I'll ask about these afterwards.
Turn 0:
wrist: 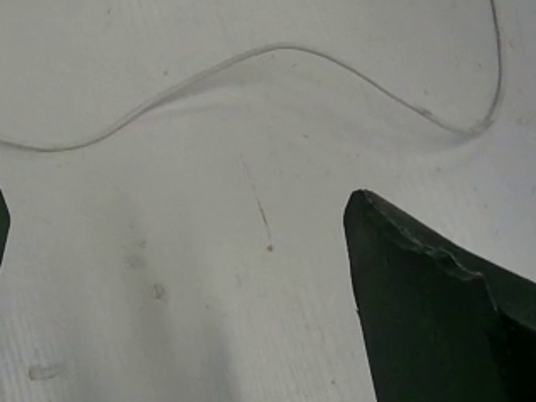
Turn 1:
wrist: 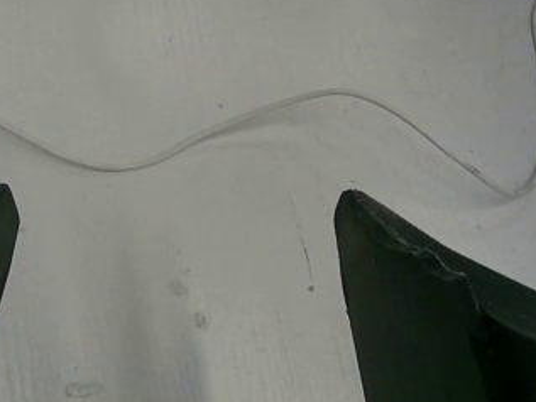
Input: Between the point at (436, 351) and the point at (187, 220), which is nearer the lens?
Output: point at (436, 351)
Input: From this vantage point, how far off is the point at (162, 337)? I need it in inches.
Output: 10.4
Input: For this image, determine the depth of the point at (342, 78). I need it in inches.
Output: 12.5
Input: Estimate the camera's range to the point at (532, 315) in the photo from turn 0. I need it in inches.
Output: 3.4
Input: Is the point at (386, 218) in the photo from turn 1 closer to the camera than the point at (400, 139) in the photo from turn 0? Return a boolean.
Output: true
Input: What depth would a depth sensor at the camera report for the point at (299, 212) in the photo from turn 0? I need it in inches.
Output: 11.1
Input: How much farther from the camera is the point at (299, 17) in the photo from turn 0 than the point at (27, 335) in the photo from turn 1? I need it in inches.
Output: 2.2
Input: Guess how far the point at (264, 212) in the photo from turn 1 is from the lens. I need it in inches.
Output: 11.4
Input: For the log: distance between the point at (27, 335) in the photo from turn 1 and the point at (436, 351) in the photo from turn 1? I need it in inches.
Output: 7.8
